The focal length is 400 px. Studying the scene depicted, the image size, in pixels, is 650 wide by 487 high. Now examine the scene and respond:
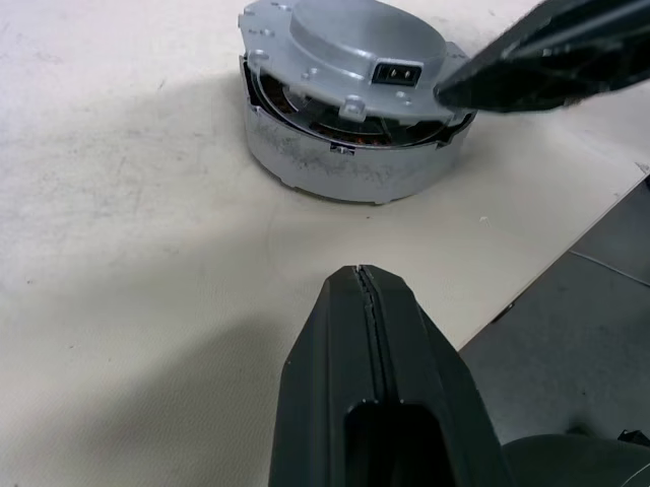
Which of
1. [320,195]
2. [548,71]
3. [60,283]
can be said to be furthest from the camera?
[320,195]

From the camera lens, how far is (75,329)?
117mm

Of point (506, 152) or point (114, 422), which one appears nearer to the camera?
point (114, 422)

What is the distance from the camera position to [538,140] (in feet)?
0.663

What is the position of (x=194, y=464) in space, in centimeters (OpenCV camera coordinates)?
(-3.2, 5.5, 9.9)

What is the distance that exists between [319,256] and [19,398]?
9.5 cm

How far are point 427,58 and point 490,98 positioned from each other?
3.2 centimetres

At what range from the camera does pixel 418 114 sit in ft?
0.423

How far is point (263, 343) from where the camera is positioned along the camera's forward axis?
0.119m

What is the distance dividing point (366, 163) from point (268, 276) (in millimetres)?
52

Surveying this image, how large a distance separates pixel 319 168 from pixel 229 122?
0.062 m

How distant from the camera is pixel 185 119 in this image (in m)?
0.179

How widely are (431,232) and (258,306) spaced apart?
0.241 feet

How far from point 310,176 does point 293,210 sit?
0.016 m

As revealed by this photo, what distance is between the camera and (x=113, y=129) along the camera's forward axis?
0.171 m

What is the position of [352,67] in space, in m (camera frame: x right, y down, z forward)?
(0.009, -0.058, 0.131)

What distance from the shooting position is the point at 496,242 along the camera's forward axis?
0.514 ft

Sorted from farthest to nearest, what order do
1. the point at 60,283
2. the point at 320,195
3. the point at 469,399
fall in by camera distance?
1. the point at 320,195
2. the point at 60,283
3. the point at 469,399

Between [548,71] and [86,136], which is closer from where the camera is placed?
[548,71]

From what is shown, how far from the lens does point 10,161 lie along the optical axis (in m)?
0.154

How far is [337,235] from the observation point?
0.492 ft

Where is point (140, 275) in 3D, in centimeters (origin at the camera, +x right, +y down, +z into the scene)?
(-6.0, 1.0, 13.0)
